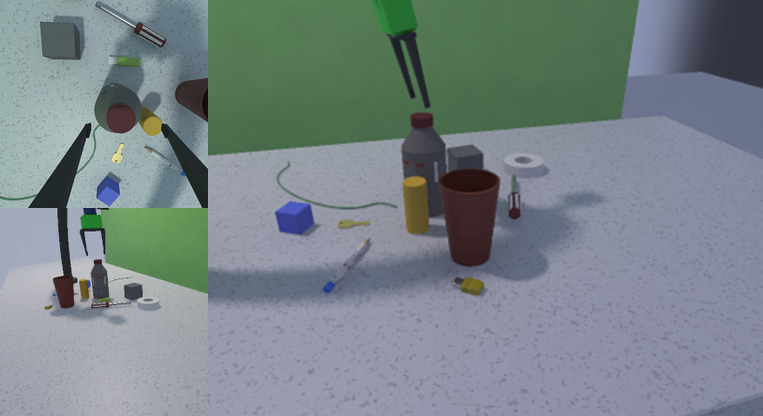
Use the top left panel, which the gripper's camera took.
Question: Relative to my gripper, is the screwdriver on the left or the right?
a) right b) left
Answer: a)

Question: Distance, please: fingertips to the pencil.
a) 5.4 in b) 8.5 in
Answer: b)

Question: to get to the bottle, which way does the gripper go and how far on each axis
Use inches.
Answer: 0.2 in to the left, 0.2 in up, 0.8 in forward

